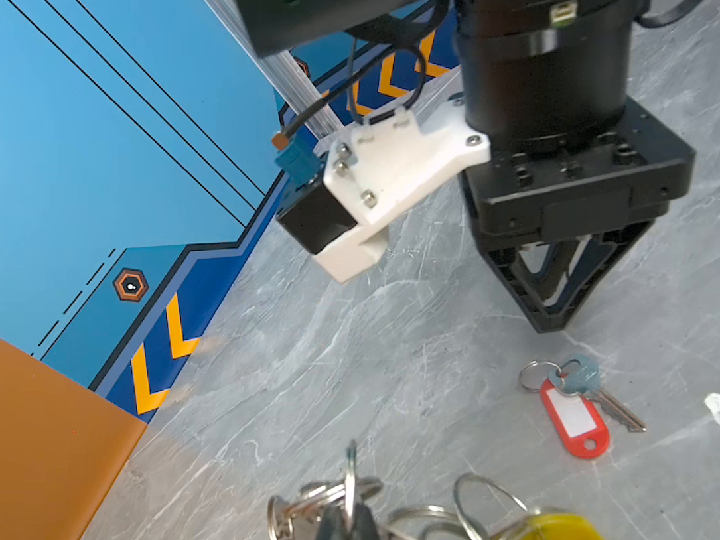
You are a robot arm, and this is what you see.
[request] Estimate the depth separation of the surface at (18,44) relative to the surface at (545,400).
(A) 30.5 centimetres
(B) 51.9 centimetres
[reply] A
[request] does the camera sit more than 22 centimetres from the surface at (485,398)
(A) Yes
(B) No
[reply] A
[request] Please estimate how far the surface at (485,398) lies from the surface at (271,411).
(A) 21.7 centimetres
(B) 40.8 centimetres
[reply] A
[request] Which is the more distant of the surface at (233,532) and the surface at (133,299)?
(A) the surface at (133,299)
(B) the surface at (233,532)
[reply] A
